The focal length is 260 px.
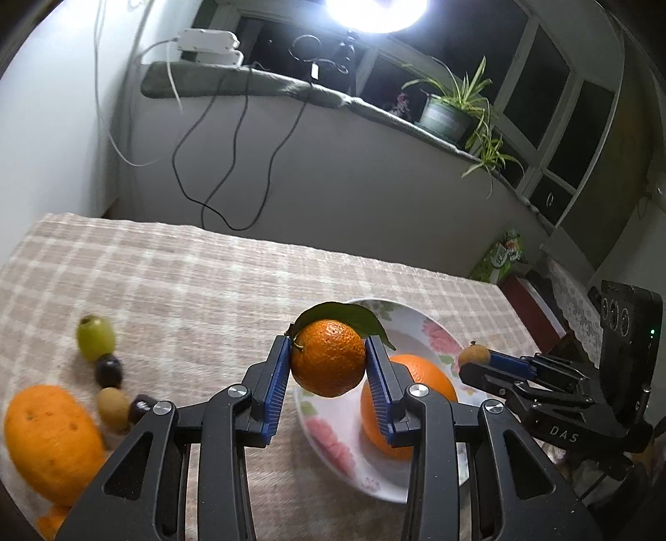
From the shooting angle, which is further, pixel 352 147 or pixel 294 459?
pixel 352 147

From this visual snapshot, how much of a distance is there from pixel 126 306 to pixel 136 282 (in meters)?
0.028

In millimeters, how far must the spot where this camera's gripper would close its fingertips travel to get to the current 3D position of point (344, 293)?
152

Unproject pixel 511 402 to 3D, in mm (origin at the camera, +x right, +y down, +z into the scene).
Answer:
(119, 81, 120)

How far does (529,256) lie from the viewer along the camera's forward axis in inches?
34.81

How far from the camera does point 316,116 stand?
438mm

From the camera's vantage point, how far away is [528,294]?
0.699m

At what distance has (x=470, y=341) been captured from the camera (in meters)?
0.295

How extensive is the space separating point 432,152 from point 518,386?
0.578m

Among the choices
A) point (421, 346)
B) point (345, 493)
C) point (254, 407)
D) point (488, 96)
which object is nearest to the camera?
point (254, 407)

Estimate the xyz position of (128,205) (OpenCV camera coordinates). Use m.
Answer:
(-0.474, -0.170, 0.455)

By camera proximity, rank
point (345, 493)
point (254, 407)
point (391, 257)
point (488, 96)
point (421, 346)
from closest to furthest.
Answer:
point (254, 407) → point (345, 493) → point (421, 346) → point (391, 257) → point (488, 96)

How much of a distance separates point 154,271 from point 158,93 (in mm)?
397

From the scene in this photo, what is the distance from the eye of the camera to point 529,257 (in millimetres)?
889

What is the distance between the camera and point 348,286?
0.292 metres

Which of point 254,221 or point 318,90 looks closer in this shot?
point 318,90

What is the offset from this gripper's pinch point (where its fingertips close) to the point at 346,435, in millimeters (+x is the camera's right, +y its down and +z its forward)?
(12, 72, 18)

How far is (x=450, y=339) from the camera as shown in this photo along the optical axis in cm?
23.2

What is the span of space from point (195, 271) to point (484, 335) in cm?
38.0

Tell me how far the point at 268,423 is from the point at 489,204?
0.860 metres

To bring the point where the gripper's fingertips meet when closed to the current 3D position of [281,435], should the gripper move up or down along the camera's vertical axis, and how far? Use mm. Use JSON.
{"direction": "down", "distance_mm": 73}

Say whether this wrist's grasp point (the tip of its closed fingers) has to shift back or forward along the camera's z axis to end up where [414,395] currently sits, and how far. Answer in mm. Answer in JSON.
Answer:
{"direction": "back", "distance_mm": 56}

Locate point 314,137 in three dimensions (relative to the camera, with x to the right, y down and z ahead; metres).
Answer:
(-0.029, -0.285, 0.470)

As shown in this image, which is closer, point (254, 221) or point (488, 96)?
point (254, 221)

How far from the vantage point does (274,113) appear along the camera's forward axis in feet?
1.353

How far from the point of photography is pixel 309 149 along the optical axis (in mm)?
485

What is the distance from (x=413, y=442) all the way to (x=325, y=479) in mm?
109
